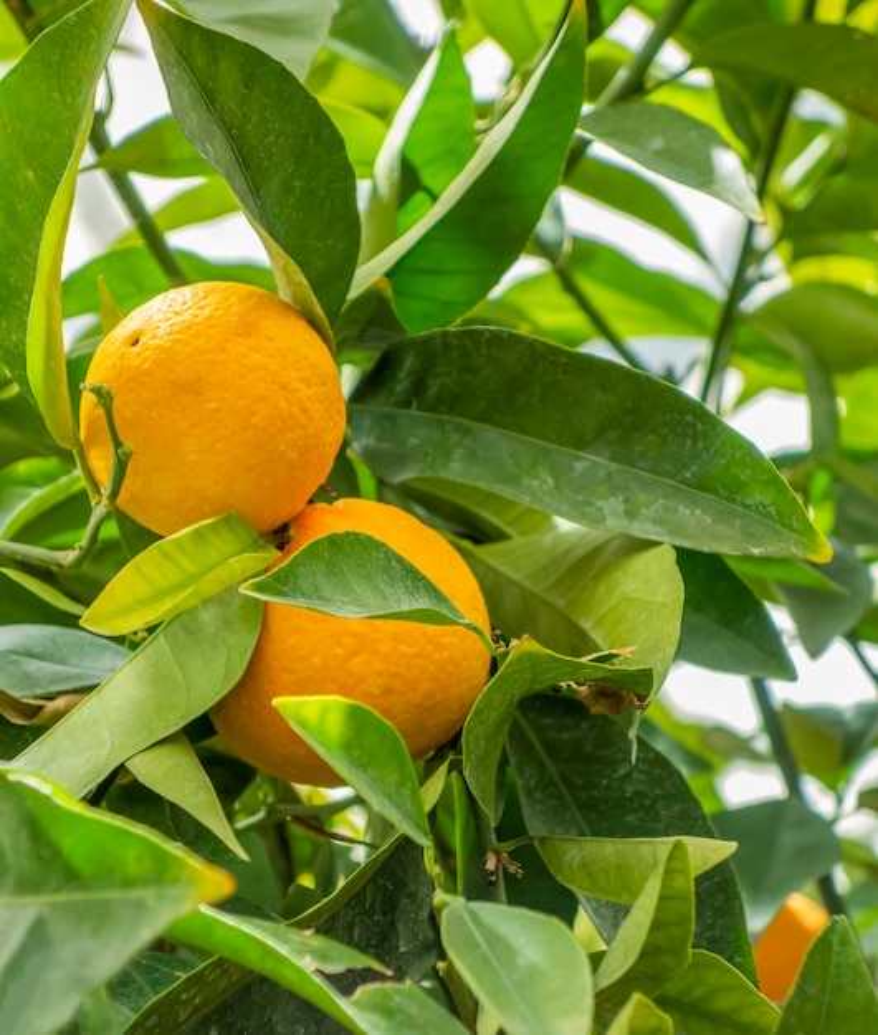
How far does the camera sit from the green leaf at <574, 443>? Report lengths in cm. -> around 50 centimetres
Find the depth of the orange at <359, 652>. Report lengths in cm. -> around 46 centimetres
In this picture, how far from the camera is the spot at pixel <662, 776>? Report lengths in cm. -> around 51 centimetres
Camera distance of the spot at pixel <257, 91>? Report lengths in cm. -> around 48 centimetres
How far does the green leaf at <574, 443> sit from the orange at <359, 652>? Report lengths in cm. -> around 8 centimetres
